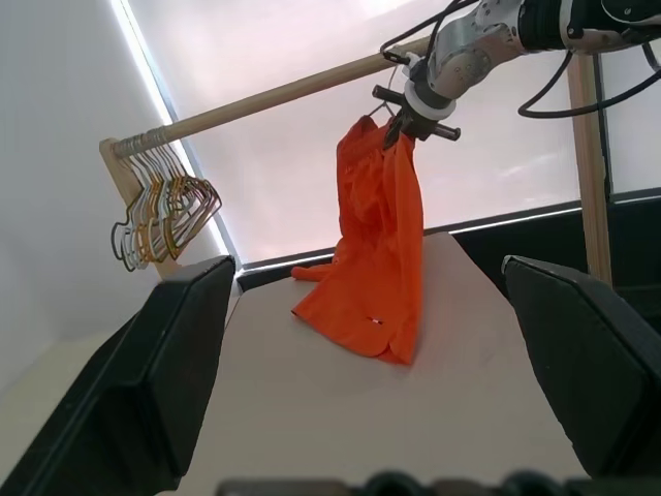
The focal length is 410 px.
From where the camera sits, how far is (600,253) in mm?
752

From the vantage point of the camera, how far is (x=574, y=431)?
76mm

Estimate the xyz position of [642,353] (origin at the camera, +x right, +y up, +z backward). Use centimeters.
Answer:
(4.8, -1.6, -6.2)

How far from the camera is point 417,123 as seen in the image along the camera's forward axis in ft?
1.681

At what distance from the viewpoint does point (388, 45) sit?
541mm

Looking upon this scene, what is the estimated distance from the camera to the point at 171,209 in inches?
26.07

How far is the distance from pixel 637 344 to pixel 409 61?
492 mm

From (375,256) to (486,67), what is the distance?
29.3 centimetres

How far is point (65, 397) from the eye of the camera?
0.198 ft

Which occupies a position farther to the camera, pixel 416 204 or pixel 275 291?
pixel 275 291

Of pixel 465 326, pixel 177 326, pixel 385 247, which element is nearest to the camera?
pixel 177 326

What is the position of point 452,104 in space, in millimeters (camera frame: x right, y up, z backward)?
(148, 176, -492)

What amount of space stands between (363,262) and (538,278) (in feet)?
1.764

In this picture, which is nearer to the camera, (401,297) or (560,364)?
(560,364)

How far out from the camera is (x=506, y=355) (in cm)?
37.4

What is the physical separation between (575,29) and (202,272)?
1.253ft

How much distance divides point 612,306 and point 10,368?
86.2 cm

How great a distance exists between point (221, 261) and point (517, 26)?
391mm

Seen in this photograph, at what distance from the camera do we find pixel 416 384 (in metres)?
0.380

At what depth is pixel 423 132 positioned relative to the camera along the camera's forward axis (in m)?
0.527

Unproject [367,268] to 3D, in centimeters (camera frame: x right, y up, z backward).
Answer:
(5.4, -2.8, -61.3)

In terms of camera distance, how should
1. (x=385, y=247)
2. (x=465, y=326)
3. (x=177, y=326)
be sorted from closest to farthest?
1. (x=177, y=326)
2. (x=465, y=326)
3. (x=385, y=247)

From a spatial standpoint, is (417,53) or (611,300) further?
(417,53)
